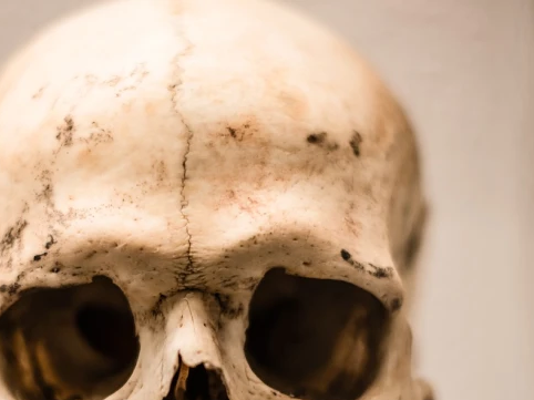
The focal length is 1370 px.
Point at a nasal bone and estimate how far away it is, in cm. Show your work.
Location: (193, 330)
Endpoints: (183, 293), (202, 365)
Apparent size = √((202 - 183)² + (365 - 293)²) = 74 px
Physical size ≈ 1.9 cm
Distance = focal length × physical size / apparent size = 1370 × 1.9 / 74 = 35.2 cm
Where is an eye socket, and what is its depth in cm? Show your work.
Location: (68, 345)
Endpoints: (2, 371), (132, 318)
Apparent size = √((132 - 2)² + (371 - 318)²) = 140 px
Physical size ≈ 4.1 cm
Distance = focal length × physical size / apparent size = 1370 × 4.1 / 140 = 40.1 cm
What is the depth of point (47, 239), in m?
0.359
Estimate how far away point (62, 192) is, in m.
0.361
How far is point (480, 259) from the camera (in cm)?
51.8
